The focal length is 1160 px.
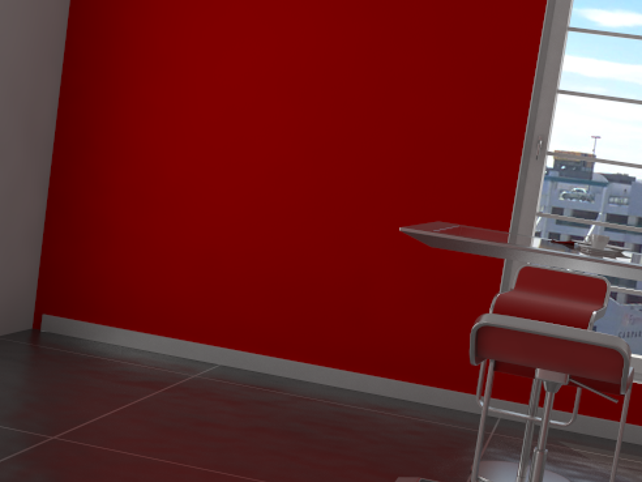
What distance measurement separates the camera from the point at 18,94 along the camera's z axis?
591cm

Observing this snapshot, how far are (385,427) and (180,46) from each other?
2317mm

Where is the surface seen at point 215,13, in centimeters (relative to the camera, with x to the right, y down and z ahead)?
(-54, -117, 609)

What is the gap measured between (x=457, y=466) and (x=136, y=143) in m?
2.60

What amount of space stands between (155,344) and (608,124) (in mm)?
2623

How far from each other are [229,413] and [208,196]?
1460 mm

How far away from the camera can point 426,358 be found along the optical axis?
19.3 ft

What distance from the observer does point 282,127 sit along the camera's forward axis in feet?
19.8

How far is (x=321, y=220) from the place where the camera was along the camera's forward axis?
600 cm

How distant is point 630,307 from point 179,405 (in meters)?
2.31

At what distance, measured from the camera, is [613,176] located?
5.75m

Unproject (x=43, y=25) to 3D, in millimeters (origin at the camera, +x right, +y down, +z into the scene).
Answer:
(-1420, -1100, 6051)

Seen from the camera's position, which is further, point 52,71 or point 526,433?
point 52,71

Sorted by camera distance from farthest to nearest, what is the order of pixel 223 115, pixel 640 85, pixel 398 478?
pixel 223 115, pixel 640 85, pixel 398 478

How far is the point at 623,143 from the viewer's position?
5.73m

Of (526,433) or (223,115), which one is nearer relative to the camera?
(526,433)

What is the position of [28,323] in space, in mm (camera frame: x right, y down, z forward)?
(-1598, 451, 6365)

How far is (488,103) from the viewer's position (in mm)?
5764

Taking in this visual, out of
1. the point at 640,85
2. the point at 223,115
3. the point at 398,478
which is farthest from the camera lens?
the point at 223,115

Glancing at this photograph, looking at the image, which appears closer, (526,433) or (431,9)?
(526,433)

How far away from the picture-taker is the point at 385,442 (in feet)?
16.3

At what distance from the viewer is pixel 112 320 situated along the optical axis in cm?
630

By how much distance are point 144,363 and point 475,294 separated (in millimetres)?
1718
